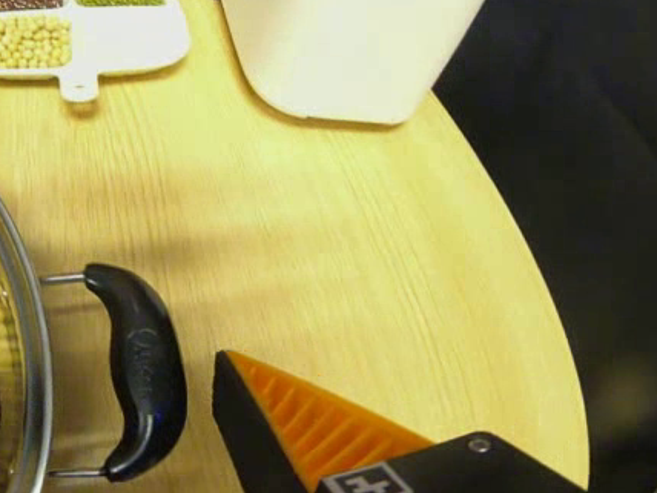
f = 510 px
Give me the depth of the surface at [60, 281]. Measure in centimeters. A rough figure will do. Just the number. 19
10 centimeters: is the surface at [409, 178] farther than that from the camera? yes
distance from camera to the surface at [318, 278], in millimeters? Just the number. 253
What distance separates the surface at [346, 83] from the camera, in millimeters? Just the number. 276
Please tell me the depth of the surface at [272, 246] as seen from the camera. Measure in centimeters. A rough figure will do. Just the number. 25
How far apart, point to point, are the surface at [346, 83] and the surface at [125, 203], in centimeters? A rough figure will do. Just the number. 15
